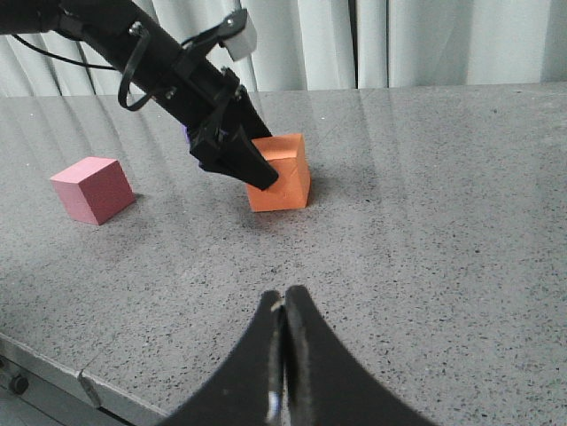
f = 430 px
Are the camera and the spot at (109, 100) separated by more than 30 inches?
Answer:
Yes.
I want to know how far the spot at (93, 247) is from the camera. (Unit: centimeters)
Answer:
46.4 centimeters.
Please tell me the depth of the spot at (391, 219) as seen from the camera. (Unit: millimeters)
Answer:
397 millimeters.
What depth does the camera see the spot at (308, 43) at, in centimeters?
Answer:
74.6 centimeters.
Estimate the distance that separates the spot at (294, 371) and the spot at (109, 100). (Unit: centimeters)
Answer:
111.1 centimeters.
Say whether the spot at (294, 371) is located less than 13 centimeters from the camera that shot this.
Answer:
Yes.
